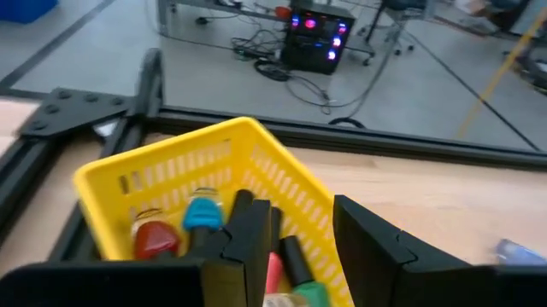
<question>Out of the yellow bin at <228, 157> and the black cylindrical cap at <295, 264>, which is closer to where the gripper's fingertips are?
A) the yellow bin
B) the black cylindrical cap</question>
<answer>B)</answer>
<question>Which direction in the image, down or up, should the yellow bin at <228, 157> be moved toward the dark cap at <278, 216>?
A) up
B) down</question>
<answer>B)</answer>
